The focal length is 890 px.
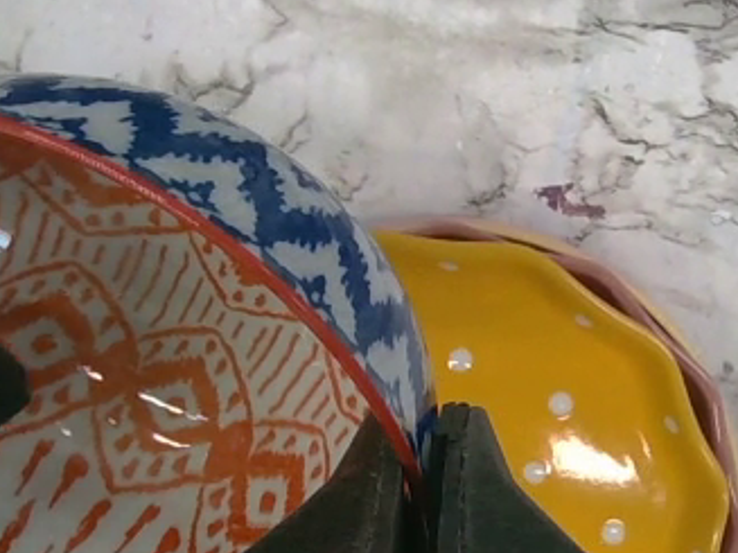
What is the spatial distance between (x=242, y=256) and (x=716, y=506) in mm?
219

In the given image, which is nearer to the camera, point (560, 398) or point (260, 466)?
point (260, 466)

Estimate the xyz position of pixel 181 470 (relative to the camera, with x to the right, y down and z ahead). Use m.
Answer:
(-0.038, 0.040, 0.187)

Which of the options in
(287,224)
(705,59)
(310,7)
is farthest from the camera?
(310,7)

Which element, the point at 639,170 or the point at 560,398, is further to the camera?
the point at 639,170

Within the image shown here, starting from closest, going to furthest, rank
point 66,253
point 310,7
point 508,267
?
point 66,253 → point 508,267 → point 310,7

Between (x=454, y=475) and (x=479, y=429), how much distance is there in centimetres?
2.1

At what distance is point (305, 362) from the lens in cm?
17.5

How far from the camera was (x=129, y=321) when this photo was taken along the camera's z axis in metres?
0.184

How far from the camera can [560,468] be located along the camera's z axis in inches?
11.41

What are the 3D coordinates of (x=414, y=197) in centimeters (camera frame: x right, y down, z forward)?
(1.7, -3.0, 33.7)

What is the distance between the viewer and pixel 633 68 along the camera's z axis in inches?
12.23

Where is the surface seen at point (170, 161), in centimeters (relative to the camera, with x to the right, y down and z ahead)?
(-2.4, -1.4, 11.0)

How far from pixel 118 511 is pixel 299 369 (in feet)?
0.160

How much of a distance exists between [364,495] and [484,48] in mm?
248

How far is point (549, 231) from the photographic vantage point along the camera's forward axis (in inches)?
12.83

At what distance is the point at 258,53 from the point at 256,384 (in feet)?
0.633

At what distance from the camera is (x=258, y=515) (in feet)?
0.584

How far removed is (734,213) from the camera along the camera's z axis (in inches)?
12.19

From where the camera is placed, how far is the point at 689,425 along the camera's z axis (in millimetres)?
266

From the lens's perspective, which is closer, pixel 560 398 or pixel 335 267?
pixel 335 267

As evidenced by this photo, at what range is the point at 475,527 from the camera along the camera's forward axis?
0.091m

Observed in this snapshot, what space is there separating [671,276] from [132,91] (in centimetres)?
24.1
